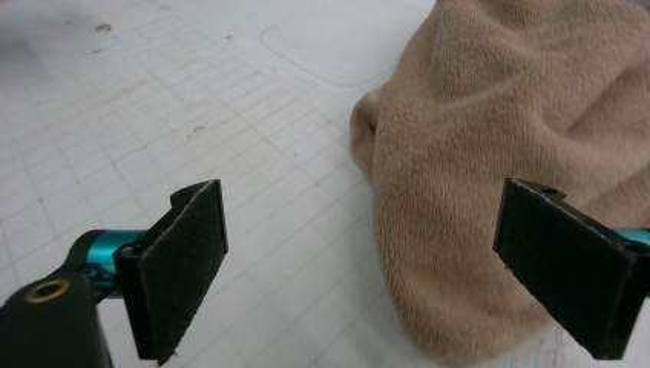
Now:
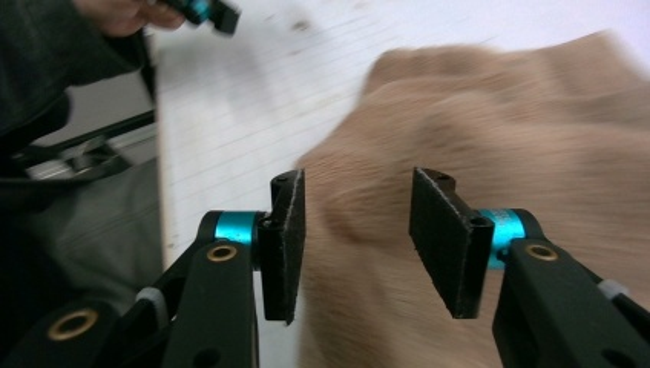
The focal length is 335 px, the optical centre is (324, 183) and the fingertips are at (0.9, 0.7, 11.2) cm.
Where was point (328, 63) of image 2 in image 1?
[132, 57]
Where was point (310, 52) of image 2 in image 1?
[114, 49]
